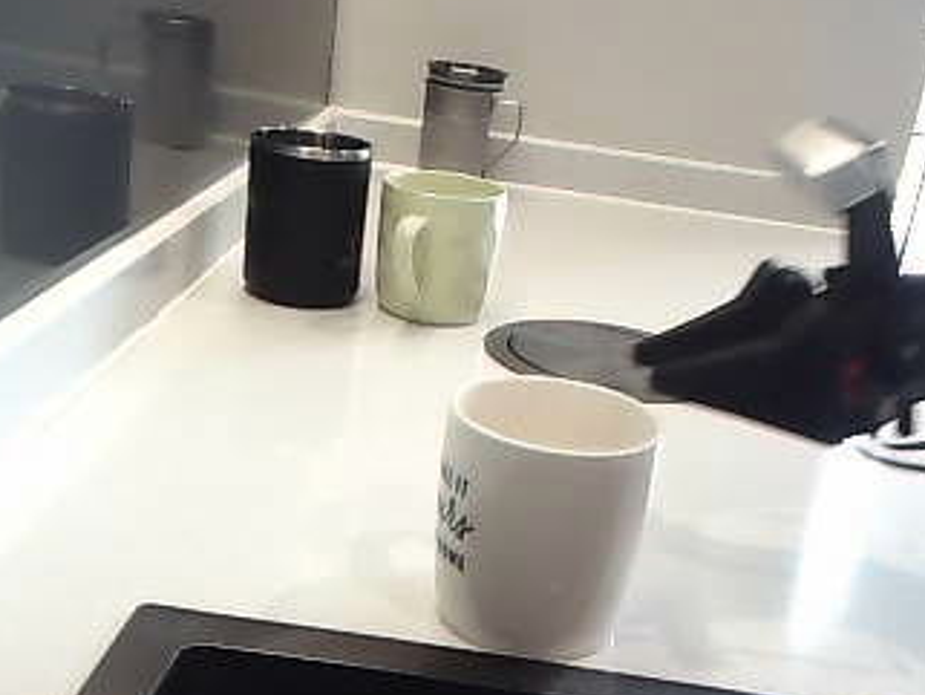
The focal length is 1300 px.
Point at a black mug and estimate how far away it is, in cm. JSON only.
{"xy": [304, 217], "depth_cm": 88.1}
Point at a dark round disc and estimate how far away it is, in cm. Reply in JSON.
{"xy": [569, 350], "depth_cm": 88.7}
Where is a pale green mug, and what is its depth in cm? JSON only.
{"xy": [439, 246], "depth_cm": 87.3}
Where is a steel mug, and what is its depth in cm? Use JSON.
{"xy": [468, 119], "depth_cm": 129.3}
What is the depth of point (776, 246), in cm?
128.1
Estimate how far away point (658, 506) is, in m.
0.68
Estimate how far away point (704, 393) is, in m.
0.59
